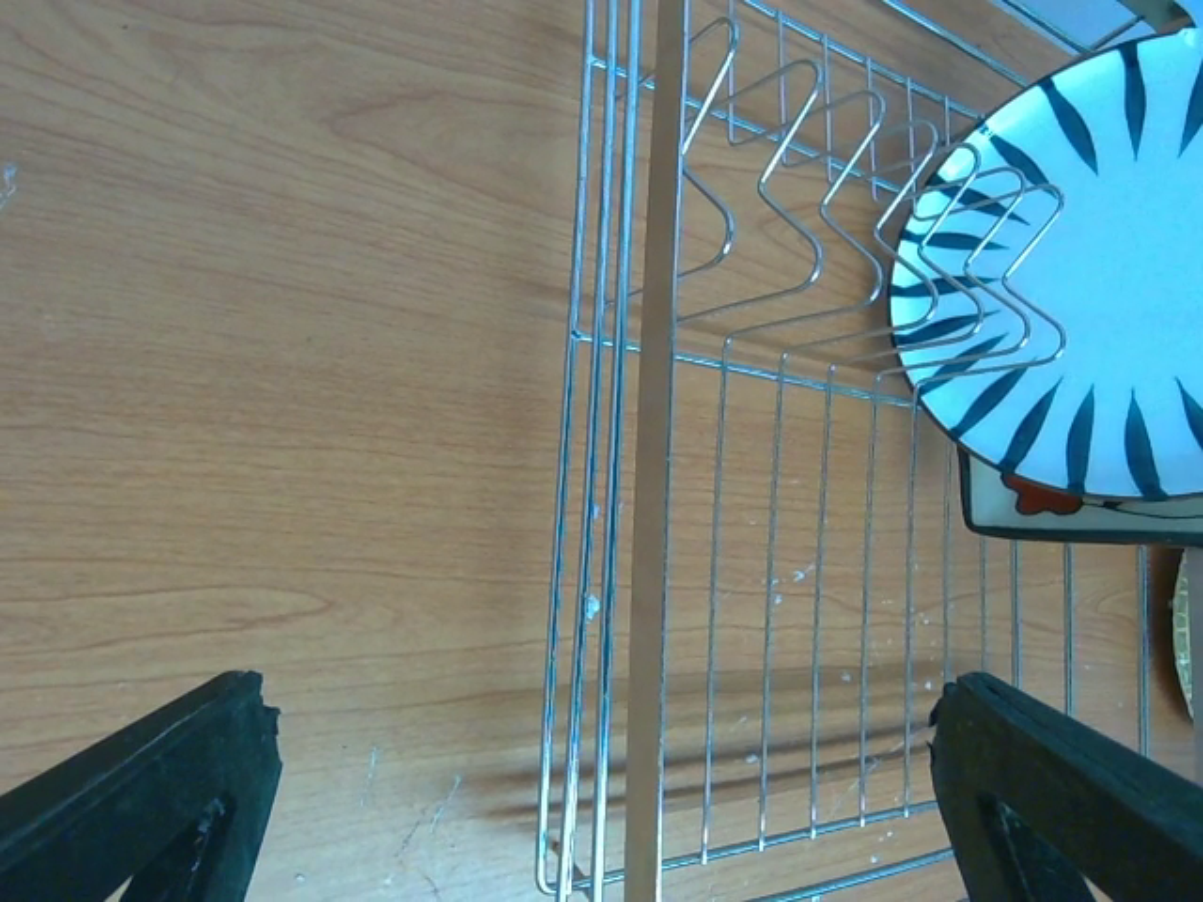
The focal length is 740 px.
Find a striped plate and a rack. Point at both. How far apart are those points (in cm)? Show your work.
Striped plate: pixel (1093, 412), depth: about 31.7 cm
Rack: pixel (796, 606), depth: about 34.7 cm
Gap in the image plane: about 15.2 cm
Depth gap = 34.7 - 31.7 = 3.0 cm
Distance = sqrt(gap in the image plane^2 + depth gap^2) = sqrt(15.2^2 + 3.0^2) = 15.5 cm
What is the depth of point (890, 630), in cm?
37.8
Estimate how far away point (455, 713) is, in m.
0.26
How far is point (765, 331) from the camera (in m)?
0.35
